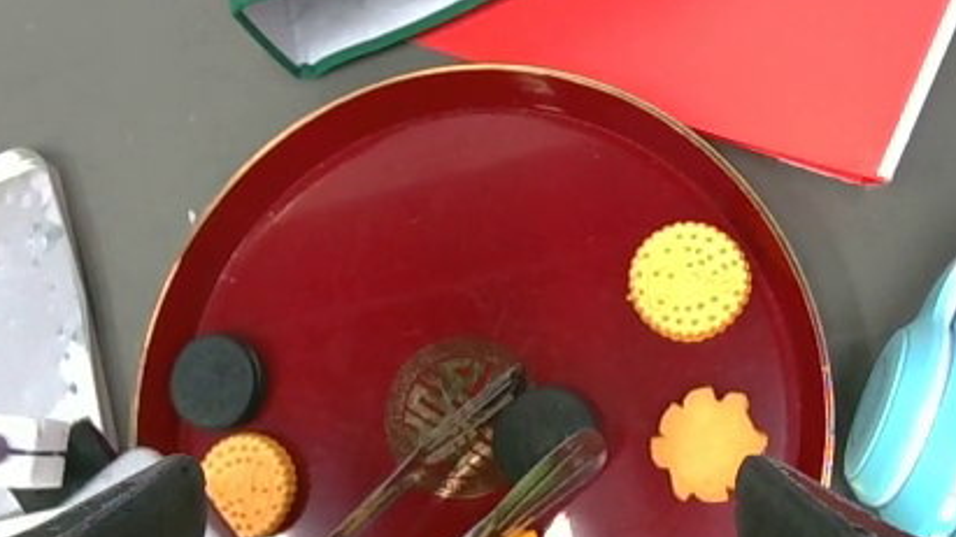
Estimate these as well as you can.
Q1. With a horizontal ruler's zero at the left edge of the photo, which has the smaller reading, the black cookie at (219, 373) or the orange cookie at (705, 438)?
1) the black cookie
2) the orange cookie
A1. 1)

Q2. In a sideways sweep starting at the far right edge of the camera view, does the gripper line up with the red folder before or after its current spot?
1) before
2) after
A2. 1)

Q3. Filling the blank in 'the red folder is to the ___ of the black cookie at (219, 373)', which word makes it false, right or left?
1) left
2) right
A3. 1)

